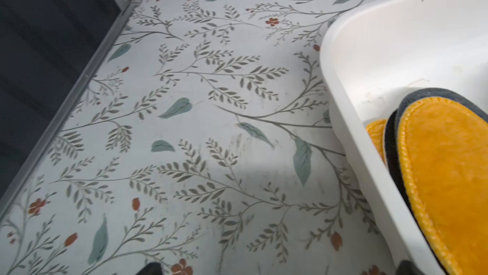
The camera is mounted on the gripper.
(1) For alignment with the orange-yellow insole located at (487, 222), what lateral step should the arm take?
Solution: 0.115 metres right
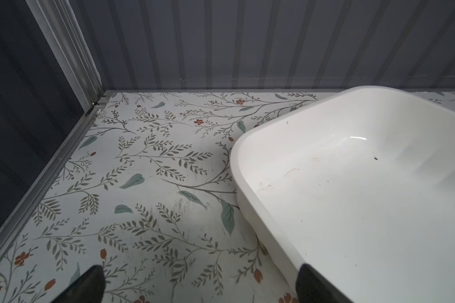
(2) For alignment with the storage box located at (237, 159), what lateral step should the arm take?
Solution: 0.034 metres right
